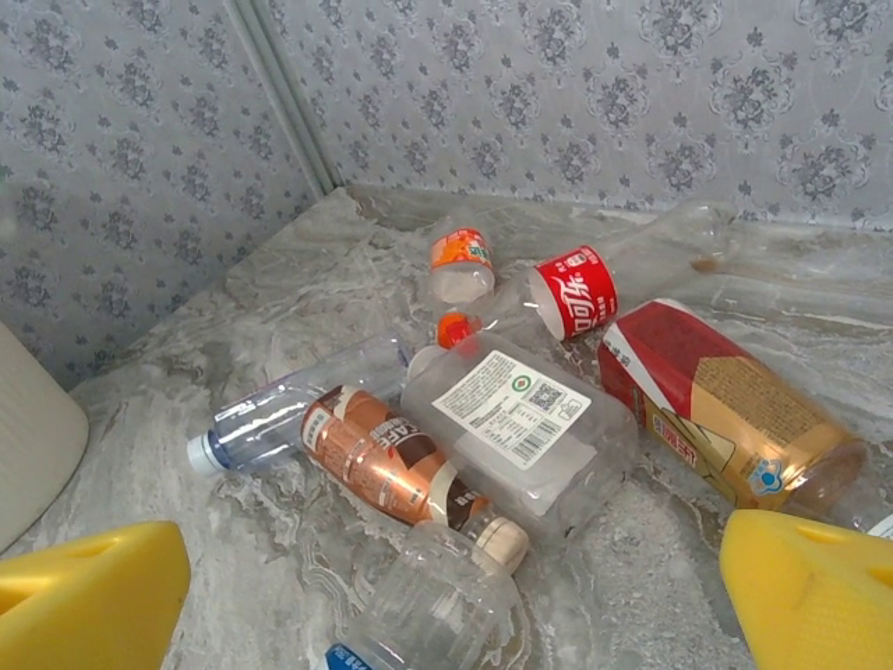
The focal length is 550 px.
Would a 3 inches slot accommodate the red label at (578, 278) widthwise? Answer yes or no.
=> Yes
What's the z-distance of the red label at (578, 278) from the camera? Use a full sentence.
=> Looking through the camera, the red label at (578, 278) is about 15.8 inches away.
What depth does the camera see the white label at (509, 405) at? Use a full sentence.
=> Measured from the camera, the white label at (509, 405) is 13.3 inches away.
